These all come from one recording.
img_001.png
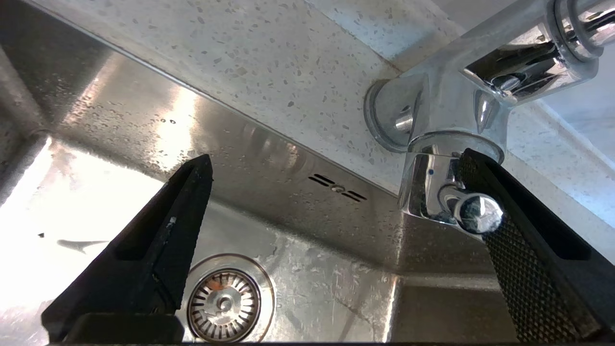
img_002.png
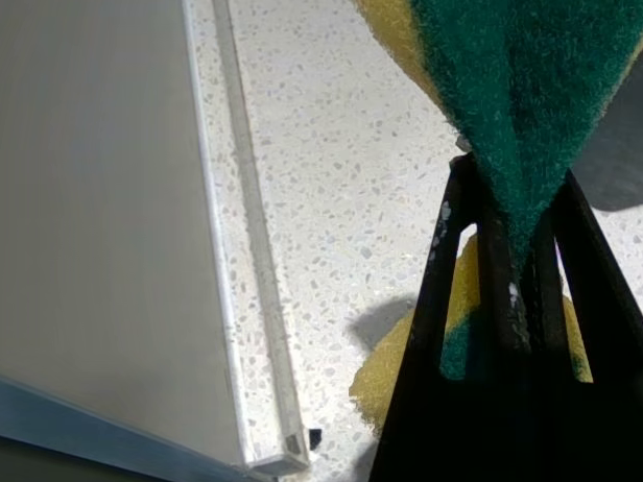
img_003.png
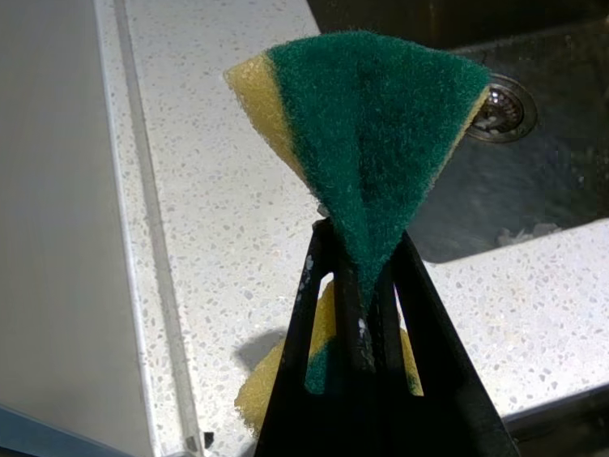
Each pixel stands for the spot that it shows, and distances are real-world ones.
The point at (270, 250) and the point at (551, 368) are 6.7 in apart.
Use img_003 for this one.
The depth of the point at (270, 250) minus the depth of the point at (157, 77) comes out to -2.9 in.
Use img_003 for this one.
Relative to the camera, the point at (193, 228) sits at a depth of 12.6 in.
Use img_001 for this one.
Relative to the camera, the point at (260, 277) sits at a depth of 14.7 in.
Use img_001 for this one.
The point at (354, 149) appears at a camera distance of 8.4 in.
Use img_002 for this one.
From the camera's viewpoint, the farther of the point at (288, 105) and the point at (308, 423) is the point at (288, 105).
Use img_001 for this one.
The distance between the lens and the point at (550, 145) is 11.0 in.
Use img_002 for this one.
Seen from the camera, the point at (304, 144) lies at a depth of 13.0 in.
